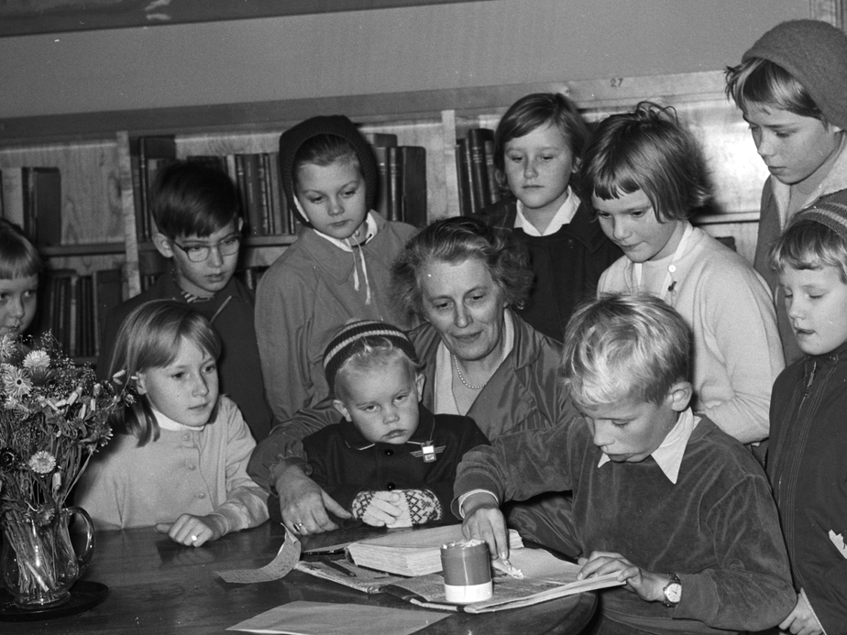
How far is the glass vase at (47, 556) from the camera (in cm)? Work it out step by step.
Endpoints: (45, 509), (45, 606)
Real size ≈ 15.6 cm
Size in pixels = 606 − 509 = 97 px
Focal length ≈ 1270 px
Distance = focal length × real size ÷ size in pixels = 1270 × 15.6 ÷ 97 = 204.2 cm
